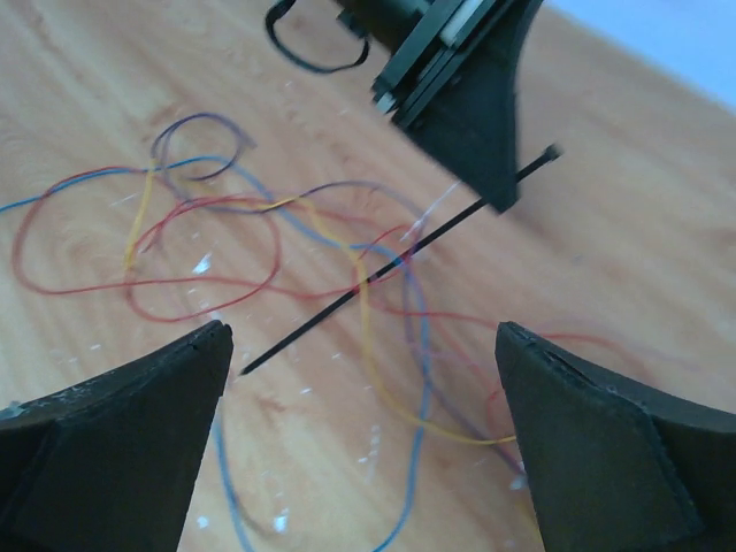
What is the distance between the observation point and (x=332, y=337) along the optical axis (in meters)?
0.302

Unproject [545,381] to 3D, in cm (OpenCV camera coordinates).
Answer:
(4.6, 2.7, 11.3)

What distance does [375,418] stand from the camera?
277mm

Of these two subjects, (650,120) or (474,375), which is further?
(650,120)

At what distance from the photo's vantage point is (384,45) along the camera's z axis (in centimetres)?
23.8

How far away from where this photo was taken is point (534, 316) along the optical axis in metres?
0.316

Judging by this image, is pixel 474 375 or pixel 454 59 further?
pixel 474 375

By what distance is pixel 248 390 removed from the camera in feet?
0.927

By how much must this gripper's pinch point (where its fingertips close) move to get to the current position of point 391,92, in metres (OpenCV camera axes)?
(0.020, -0.111, 0.078)

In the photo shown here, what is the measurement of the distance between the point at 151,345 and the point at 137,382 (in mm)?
226

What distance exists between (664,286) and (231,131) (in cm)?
37.3

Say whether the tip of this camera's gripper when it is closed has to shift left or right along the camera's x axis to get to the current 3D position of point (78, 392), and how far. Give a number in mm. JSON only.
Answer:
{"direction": "left", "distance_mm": 48}

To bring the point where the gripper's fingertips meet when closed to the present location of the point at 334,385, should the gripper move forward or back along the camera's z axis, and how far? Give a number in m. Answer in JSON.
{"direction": "forward", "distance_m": 0.137}

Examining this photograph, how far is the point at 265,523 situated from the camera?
0.247 metres

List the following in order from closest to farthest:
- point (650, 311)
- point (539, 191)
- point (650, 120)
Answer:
point (650, 311) < point (539, 191) < point (650, 120)

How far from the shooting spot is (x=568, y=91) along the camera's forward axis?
17.24 inches

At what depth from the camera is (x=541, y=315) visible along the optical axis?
0.317 m

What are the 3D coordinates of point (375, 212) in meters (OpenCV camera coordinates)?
(0.008, -0.048, 0.356)

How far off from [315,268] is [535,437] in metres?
0.230

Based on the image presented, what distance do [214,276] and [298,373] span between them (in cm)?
9.6

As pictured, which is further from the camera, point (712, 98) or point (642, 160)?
point (712, 98)

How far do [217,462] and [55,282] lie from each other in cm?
17.8

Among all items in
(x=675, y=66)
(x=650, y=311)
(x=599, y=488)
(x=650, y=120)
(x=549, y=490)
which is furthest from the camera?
(x=675, y=66)

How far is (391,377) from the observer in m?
0.290

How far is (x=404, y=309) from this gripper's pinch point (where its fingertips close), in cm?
16.9

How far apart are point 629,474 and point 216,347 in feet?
0.363

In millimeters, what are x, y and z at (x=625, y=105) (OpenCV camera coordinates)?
(254, -164, 431)
